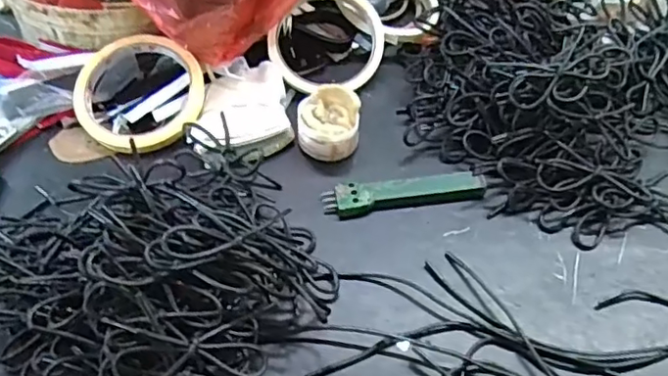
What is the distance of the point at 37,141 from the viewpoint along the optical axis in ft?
1.44

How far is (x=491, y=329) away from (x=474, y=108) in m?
0.17

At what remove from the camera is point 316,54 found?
0.51m

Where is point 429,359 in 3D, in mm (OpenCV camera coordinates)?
(52, 94, 328)

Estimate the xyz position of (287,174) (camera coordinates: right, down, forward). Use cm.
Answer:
(-3.3, -0.9, 42.2)

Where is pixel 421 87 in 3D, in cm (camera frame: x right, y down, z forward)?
(6.9, -7.9, 47.5)

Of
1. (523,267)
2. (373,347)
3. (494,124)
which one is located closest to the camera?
(373,347)

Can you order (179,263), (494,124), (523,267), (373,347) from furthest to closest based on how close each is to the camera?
1. (494,124)
2. (523,267)
3. (373,347)
4. (179,263)

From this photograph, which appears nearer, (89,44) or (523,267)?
(523,267)

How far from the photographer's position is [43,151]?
17.25 inches

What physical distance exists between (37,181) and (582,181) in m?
0.37

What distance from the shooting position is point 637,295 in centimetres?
35.7

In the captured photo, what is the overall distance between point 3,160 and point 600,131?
416mm

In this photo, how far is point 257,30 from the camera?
1.512 feet

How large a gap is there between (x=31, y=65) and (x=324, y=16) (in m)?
0.24

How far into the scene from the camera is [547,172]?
404 millimetres

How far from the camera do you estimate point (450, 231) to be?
39.2cm

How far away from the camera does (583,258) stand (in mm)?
380

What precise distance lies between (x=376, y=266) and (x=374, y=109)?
0.501 ft

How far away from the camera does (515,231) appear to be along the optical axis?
39.4 centimetres

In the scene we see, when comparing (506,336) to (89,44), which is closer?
(506,336)

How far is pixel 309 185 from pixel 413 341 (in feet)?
0.45
